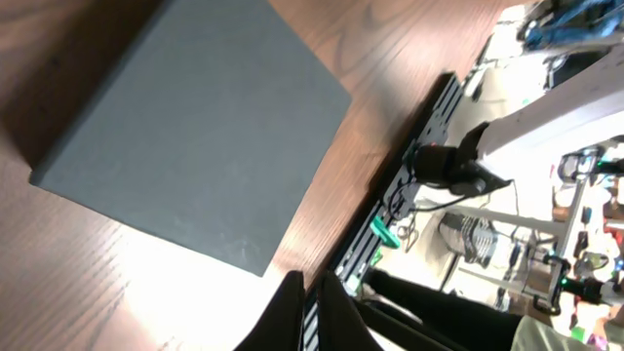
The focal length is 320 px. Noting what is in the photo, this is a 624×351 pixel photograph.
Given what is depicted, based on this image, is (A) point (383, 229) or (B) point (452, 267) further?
(B) point (452, 267)

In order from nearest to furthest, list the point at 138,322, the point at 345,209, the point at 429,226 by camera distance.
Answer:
the point at 138,322
the point at 345,209
the point at 429,226

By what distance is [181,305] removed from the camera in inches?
12.76

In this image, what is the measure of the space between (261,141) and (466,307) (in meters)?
1.13

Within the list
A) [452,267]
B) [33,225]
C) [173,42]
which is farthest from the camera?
[452,267]

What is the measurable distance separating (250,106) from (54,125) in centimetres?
15.2

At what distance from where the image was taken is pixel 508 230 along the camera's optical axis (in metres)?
2.81

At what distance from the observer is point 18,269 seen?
0.787ft

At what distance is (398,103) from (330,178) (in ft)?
0.61

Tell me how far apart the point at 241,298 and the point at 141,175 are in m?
0.21

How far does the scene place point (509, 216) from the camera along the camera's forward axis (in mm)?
1614

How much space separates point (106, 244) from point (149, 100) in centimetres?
14.5

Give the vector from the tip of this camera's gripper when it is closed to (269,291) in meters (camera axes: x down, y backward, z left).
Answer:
(0.110, -0.299, 0.055)

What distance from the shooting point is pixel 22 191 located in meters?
0.24

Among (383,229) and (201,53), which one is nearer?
(201,53)

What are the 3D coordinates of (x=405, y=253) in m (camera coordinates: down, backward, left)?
(0.484, -1.990, -0.569)

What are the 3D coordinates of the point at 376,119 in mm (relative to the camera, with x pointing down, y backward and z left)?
(-87, -487, -96)

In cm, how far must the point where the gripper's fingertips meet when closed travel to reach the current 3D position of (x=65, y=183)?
17.8

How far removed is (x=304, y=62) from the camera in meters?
0.29

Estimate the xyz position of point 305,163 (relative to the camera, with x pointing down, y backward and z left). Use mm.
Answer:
(-12, -305, 9)

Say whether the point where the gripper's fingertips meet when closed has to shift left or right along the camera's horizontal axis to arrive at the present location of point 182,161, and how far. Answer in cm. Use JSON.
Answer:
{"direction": "left", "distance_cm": 9.5}

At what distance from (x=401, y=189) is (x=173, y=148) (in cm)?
36.7

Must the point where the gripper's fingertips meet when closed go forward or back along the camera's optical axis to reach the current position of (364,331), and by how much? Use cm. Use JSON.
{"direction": "back", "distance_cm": 3.6}

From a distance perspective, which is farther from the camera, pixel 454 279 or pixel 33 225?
pixel 454 279

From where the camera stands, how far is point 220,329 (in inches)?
14.01

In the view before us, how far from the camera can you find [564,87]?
295 millimetres

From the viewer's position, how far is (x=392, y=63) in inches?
19.58
